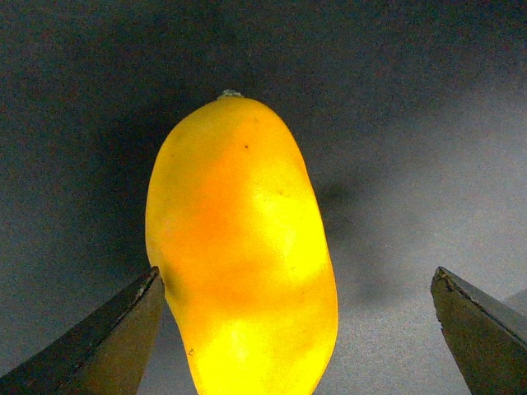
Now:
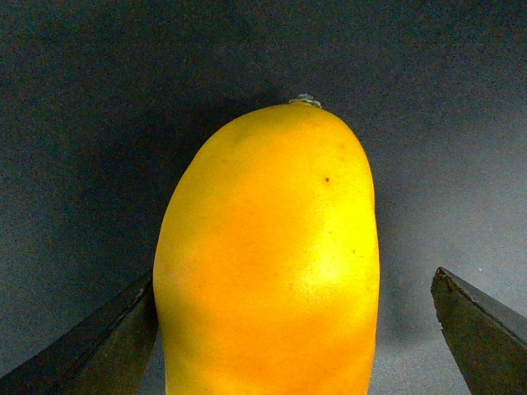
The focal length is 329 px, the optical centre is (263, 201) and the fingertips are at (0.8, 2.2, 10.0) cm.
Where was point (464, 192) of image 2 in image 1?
[421, 169]
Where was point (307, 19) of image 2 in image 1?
[282, 26]
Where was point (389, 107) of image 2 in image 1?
[354, 99]
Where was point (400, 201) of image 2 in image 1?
[367, 181]
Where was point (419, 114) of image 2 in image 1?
[380, 104]
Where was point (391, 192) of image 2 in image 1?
[358, 173]
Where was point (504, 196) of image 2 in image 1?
[456, 172]
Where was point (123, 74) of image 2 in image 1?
[132, 78]
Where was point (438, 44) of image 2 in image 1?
[395, 43]
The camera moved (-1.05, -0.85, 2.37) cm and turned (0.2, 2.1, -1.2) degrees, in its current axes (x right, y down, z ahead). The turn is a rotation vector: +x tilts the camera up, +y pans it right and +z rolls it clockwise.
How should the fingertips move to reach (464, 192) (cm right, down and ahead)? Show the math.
Same point in image 1: (421, 169)
Lens distortion: small
With the camera's turn undone = (421, 169) rotated by (-0.2, -2.1, 1.2) degrees = (407, 174)
Parallax in x = 407 - 464 = -57 px
Pixels from centre = 407 - 263 = 144 px
Depth = (focal length * move right - pixels from centre * move ahead) / parallax = (329 * (-1.05) - 144 * 2.37) / (-57) = (-345.45 - 341.28) / (-57) = -686.73 / (-57) = 12.0 cm
Right of the camera = (x - centre x) * depth / focal length = (464 - 263) * 12.0 / 329 = 7.3 cm
Down from the camera = (y - centre y) * depth / focal length = (192 - 201) * 12.0 / 329 = -0.3 cm
From the fingertips = (right, down, depth) - fingertips = (7.3, -0.3, 12.0) - (0.8, 2.2, 10.0) = (6.5, -2.5, 2.0) cm
Is that point where the fingertips would close? no
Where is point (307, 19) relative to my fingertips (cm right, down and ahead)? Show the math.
Same point in image 1: (282, 26)
Lens distortion: small
With the camera's turn undone = (282, 26) rotated by (-0.2, -2.1, 1.2) degrees = (274, 28)
Parallax in x = 274 - 307 = -33 px
Pixels from centre = 274 - 263 = 11 px
Depth = (focal length * move right - pixels from centre * move ahead) / parallax = (329 * (-1.05) - 11 * 2.37) / (-33) = (-345.45 - 26.07) / (-33) = -371.52 / (-33) = 11.3 cm
Right of the camera = (x - centre x) * depth / focal length = (307 - 263) * 11.3 / 329 = 1.5 cm
Down from the camera = (y - centre y) * depth / focal length = (19 - 201) * 11.3 / 329 = -6.3 cm
From the fingertips = (right, down, depth) - fingertips = (1.5, -6.3, 11.3) - (0.8, 2.2, 10.0) = (0.7, -8.5, 1.3) cm
Is that point where the fingertips would close? no
